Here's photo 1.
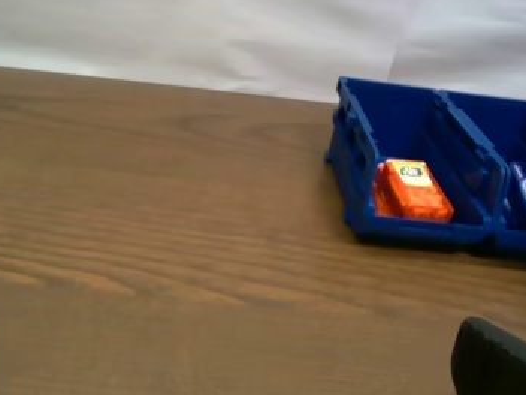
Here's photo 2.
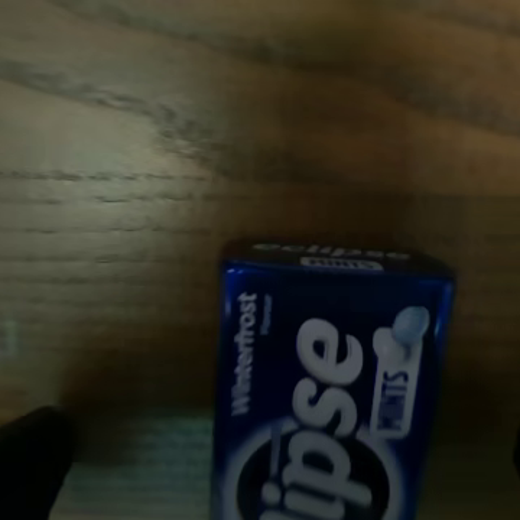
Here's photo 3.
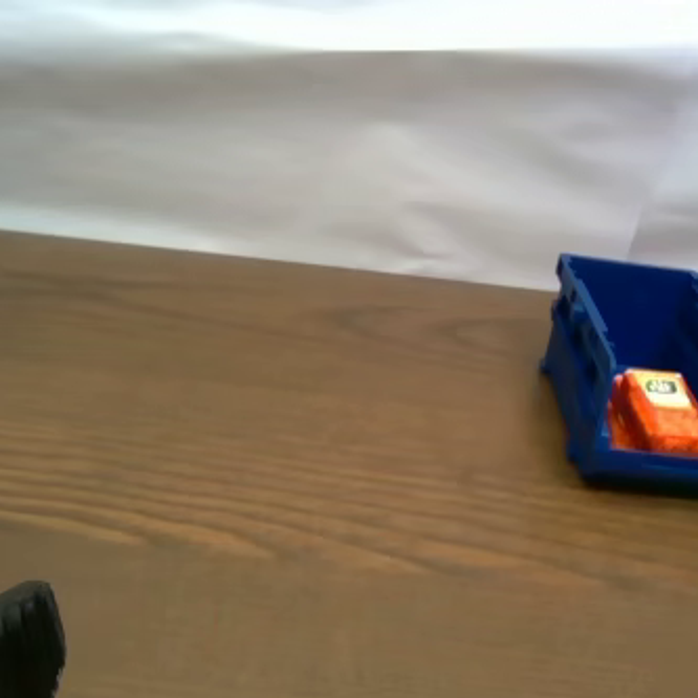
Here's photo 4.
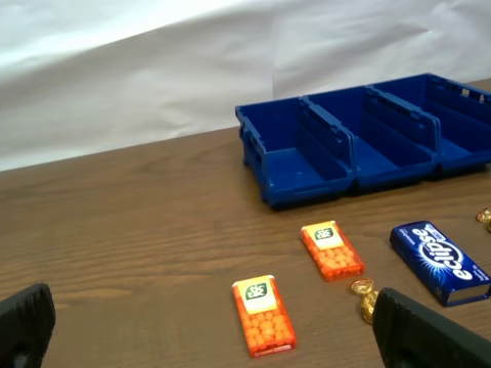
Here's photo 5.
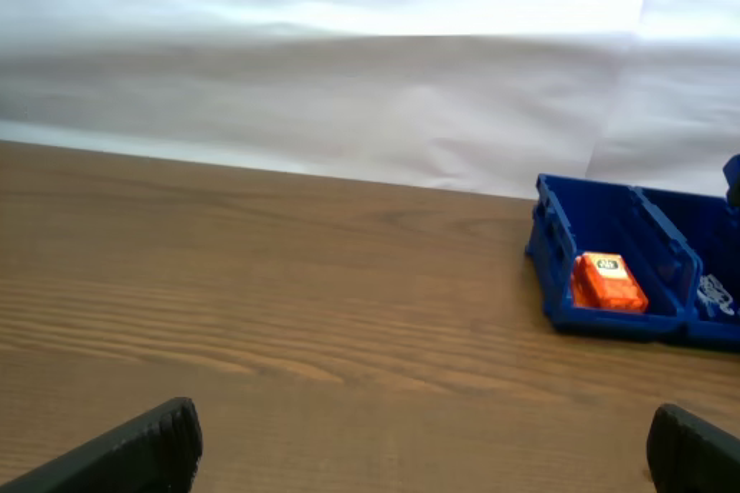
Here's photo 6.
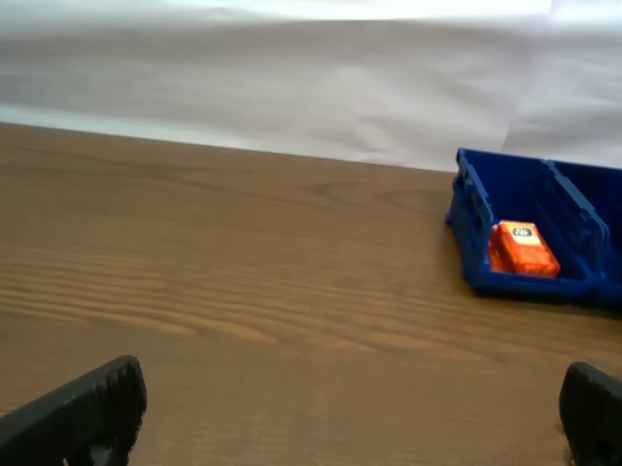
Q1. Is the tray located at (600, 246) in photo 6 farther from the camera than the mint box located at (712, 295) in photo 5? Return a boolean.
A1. false

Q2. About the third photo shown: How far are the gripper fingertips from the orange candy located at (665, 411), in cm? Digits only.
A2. 32.2

